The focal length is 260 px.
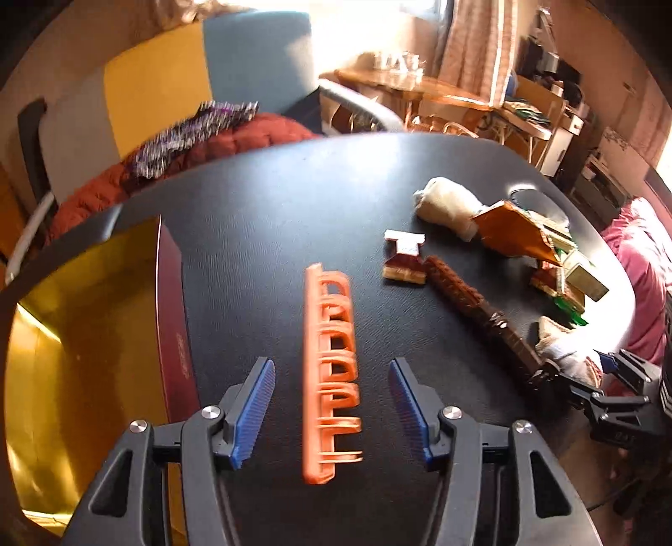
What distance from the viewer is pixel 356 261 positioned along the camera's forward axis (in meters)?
0.238

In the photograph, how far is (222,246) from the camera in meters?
0.249

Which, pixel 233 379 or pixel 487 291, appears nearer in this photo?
pixel 233 379

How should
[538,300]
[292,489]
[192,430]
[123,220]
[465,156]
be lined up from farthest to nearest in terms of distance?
[465,156] → [123,220] → [538,300] → [292,489] → [192,430]

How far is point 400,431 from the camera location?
0.512 ft

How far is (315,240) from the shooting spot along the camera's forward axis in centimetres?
25.3

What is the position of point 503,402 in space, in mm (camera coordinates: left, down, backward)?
(-141, 89, -162)

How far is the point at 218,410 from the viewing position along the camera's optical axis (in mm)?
76

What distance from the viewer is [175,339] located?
0.154 metres

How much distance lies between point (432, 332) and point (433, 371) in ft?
0.113

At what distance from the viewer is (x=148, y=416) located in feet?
0.488

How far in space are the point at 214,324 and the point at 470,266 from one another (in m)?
0.252

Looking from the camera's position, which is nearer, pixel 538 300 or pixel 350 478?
pixel 350 478

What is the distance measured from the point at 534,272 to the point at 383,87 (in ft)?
2.587

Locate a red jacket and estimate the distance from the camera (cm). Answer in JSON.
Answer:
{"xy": [235, 143], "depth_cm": 45.3}

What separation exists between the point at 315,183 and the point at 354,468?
1.014ft

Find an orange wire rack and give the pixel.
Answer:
(319, 319)

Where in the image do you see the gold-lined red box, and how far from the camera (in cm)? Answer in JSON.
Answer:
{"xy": [172, 303], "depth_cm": 17.3}

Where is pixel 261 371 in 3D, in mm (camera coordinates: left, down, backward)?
(30, 34, -105)

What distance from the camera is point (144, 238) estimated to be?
0.671 feet
